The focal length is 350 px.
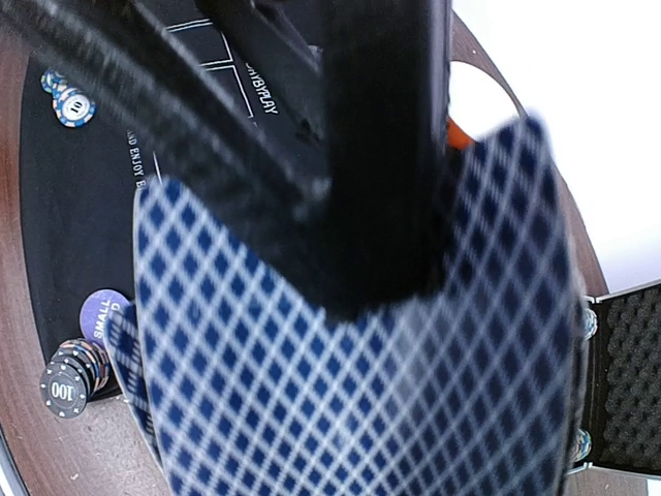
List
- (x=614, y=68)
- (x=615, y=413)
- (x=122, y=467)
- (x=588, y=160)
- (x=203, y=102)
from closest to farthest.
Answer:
1. (x=203, y=102)
2. (x=122, y=467)
3. (x=615, y=413)
4. (x=614, y=68)
5. (x=588, y=160)

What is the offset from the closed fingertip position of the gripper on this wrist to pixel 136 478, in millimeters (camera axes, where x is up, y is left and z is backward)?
(-119, 149, -99)

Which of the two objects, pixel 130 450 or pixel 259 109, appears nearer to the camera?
pixel 130 450

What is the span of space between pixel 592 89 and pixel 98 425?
25.49 inches

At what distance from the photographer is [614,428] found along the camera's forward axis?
0.877ft

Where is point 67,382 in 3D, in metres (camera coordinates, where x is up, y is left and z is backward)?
(-0.090, 0.175, -0.170)

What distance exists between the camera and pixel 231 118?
39 mm

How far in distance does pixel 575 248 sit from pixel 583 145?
0.15 metres

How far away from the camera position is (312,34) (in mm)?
348

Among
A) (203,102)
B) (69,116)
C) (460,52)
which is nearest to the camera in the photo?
(203,102)

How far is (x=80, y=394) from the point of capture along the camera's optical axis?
0.561ft

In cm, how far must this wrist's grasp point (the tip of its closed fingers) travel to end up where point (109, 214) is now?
24.5

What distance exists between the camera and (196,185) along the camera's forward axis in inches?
1.59

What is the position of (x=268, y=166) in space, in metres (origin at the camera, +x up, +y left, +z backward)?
(0.009, 0.008, -0.040)

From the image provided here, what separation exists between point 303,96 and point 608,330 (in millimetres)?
430

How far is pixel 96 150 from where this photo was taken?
247 mm

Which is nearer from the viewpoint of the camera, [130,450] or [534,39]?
[130,450]

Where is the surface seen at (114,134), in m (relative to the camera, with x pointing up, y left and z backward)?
(0.097, 0.194, -0.256)

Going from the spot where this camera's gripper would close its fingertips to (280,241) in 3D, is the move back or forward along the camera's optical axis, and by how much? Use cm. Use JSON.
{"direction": "back", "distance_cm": 4.9}

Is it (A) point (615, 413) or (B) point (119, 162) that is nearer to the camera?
(B) point (119, 162)

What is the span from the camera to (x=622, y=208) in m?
0.37

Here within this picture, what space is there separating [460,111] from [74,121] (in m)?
0.40

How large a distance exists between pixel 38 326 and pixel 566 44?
0.67 meters

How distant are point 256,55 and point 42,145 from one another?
29.5 centimetres

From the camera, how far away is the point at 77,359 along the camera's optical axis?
0.596 feet

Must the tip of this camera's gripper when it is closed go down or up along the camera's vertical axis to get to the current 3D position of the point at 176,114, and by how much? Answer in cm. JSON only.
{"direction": "up", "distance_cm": 7.0}

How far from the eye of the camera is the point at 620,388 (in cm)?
27.9
